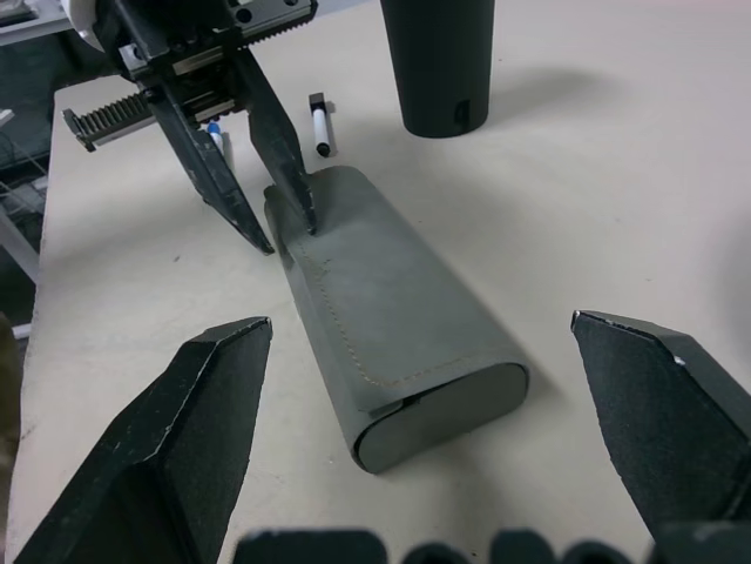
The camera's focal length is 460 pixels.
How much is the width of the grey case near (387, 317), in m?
0.052 m
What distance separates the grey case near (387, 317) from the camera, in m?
0.142 m
